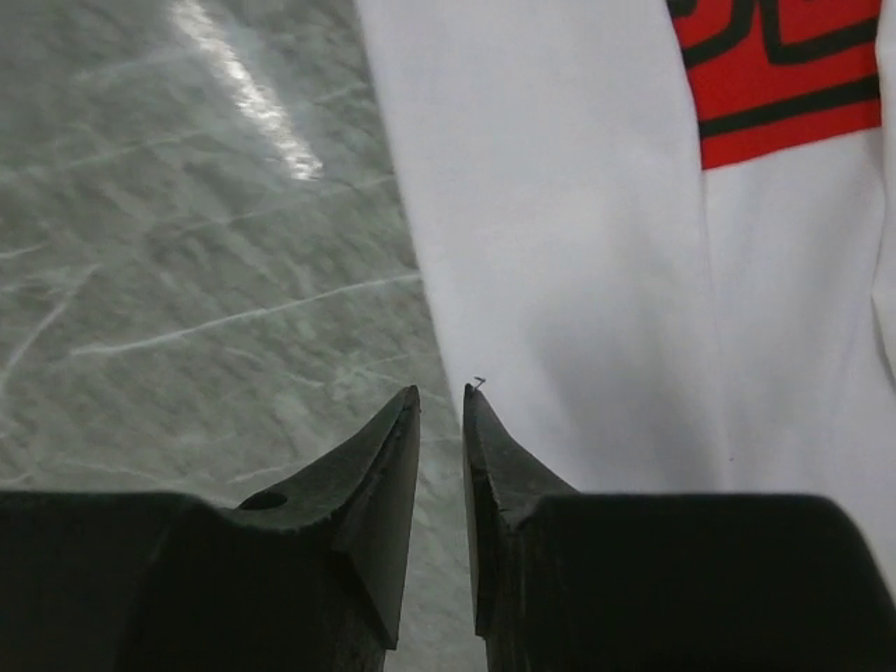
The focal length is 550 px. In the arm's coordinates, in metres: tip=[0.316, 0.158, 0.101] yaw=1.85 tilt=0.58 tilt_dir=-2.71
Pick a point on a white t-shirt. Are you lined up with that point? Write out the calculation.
White t-shirt: at (669, 304)
Spot straight below the gripper: (467, 321)
Error right in the image ≈ 0.080 m
Error up in the image ≈ 0.008 m
Image right, in the arm's axes = (cos(yaw), sin(yaw)) = (cos(1.85), sin(1.85)) = (-0.276, 0.961)
Image up, in the arm's axes = (-sin(yaw), cos(yaw)) = (-0.961, -0.276)
Move = error right × image right + error up × image up = 0.080 × (-0.276, 0.961) + 0.008 × (-0.961, -0.276) = (-0.030, 0.075) m
Goal = tip + move = (0.316, 0.158) + (-0.030, 0.075) = (0.286, 0.233) m
Distance to move = √((-0.030)² + 0.075²) = 0.081 m
Lined up (within 0.02 m)? 0.081 ≥ 0.02, so no
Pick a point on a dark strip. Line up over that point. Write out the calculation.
Dark strip: at (863, 90)
Spot straight below the gripper: (467, 321)
Error right in the image ≈ 0.136 m
Error up in the image ≈ 0.087 m
Image right, in the arm's axes = (cos(yaw), sin(yaw)) = (cos(1.85), sin(1.85)) = (-0.276, 0.961)
Image up, in the arm's axes = (-sin(yaw), cos(yaw)) = (-0.961, -0.276)
Move = error right × image right + error up × image up = 0.136 × (-0.276, 0.961) + 0.087 × (-0.961, -0.276) = (-0.121, 0.107) m
Goal = tip + move = (0.316, 0.158) + (-0.121, 0.107) = (0.195, 0.265) m
Distance to move = √((-0.121)² + 0.107²) = 0.162 m
Lined up already (within 0.02 m)? 0.162 ≥ 0.02, so no
